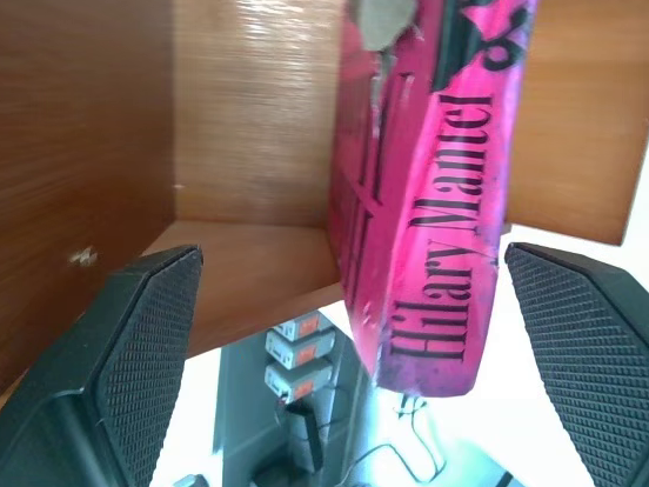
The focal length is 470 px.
Prompt: Tell me the distance between the camera and the spot at pixel (159, 337).
Response: It's 0.079 meters away.

Prompt: Tell me the distance between the camera and the pink book located at (436, 158).
Response: It's 0.103 meters away.

Prompt: Tell me the distance between the camera and the spot at pixel (576, 332).
Response: It's 0.082 meters away.

Prompt: Tell me the distance between the camera and the spot at pixel (347, 251).
Response: It's 0.172 meters away.

Prompt: Tell me the distance between the camera and the spot at pixel (434, 372).
Response: It's 0.116 meters away.

Prompt: Tell me the distance between the camera and the spot at pixel (637, 181).
Response: It's 0.262 meters away.

Prompt: What depth does the camera see the spot at pixel (420, 1) at?
Response: About 0.111 meters from the camera.

